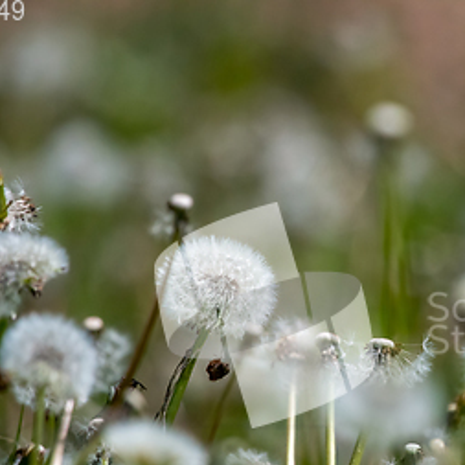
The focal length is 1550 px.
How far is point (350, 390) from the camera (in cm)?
60.2
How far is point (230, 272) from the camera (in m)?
0.604
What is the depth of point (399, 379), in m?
0.611
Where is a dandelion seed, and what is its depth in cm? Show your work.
Position in the image: (217, 287)
Endpoints: (157, 274), (274, 300)
Apparent size = sqrt((274 - 157)^2 + (300 - 274)^2) = 120 px
Actual size: about 4.7 cm
Distance = focal length * actual size / apparent size = 1550 * 4.7 / 120 = 60.7 cm
